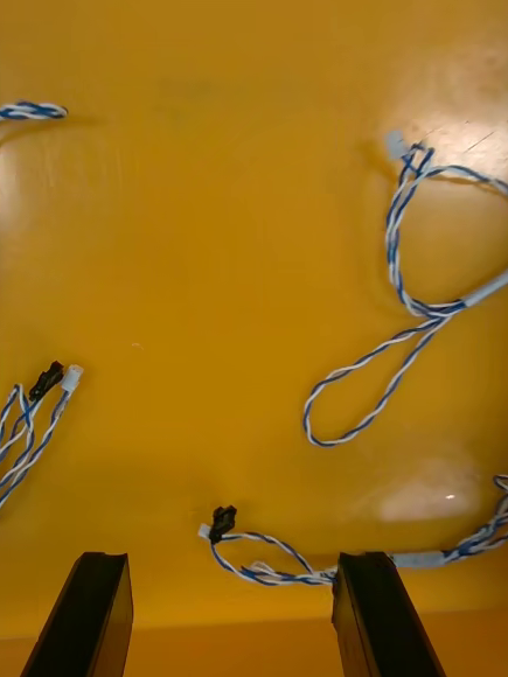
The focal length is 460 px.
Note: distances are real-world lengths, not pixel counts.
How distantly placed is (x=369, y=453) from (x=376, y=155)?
0.105 meters

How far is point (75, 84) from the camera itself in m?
0.138

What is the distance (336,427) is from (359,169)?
0.295 ft

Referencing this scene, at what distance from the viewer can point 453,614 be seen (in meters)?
0.196

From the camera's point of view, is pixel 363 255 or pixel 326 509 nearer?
pixel 363 255

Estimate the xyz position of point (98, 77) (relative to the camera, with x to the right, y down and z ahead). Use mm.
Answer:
(-47, -79, 138)

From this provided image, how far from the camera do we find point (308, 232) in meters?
0.154

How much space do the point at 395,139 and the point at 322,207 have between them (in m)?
0.029

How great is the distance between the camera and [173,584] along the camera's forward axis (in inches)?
7.21

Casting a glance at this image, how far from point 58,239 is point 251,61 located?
0.270 feet

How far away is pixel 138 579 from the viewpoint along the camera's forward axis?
0.181m

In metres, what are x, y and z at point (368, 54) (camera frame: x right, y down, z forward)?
(0.035, -0.087, 0.142)

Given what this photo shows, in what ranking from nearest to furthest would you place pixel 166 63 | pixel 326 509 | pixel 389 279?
pixel 166 63 < pixel 389 279 < pixel 326 509

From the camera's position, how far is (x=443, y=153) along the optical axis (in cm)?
15.0

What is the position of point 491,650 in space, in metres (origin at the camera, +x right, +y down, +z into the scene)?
(0.093, 0.123, 0.182)

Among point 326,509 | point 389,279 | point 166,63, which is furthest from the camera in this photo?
point 326,509

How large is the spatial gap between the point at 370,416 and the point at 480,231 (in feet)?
0.241

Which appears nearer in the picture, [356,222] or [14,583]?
[356,222]

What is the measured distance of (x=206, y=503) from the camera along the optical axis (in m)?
0.175

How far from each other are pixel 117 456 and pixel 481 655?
16.1 cm

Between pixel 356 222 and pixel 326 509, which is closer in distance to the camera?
pixel 356 222

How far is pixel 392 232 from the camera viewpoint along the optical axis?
14.7cm

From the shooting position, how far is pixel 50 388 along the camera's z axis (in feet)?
0.494
